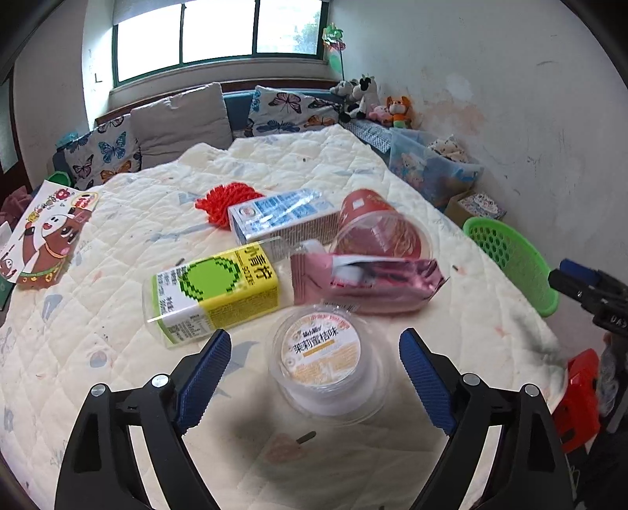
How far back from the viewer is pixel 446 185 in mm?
874

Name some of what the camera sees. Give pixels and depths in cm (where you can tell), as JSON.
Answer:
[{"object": "yellow-green carton", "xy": [214, 290], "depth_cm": 16.7}, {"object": "pink wrapper", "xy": [365, 283], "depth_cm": 16.4}, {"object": "cartoon paper bag", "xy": [47, 232]}, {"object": "clear lidded cup", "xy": [324, 353]}, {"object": "white quilt", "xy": [118, 243], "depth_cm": 25.7}, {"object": "red cup", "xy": [377, 232], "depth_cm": 18.2}]

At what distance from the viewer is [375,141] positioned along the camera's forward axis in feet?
4.037

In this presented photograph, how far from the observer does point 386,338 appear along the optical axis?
19.8cm

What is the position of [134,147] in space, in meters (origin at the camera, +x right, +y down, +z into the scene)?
(-1.080, -0.720, 1.025)

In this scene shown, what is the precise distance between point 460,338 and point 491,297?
9.1cm

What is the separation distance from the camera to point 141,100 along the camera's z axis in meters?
1.182

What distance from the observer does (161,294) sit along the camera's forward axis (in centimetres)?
15.7

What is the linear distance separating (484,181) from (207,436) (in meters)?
1.289

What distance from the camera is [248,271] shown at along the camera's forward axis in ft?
0.597

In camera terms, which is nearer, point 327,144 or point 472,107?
point 327,144

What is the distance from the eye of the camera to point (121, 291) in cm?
20.7

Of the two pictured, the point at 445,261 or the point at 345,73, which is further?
the point at 345,73

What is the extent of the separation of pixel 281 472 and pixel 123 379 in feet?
0.494

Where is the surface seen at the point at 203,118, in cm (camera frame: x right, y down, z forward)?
(-63.8, -87.0, 111.2)

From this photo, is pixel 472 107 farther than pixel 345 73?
No

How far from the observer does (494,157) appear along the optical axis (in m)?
0.794

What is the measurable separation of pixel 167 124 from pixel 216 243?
1329 millimetres
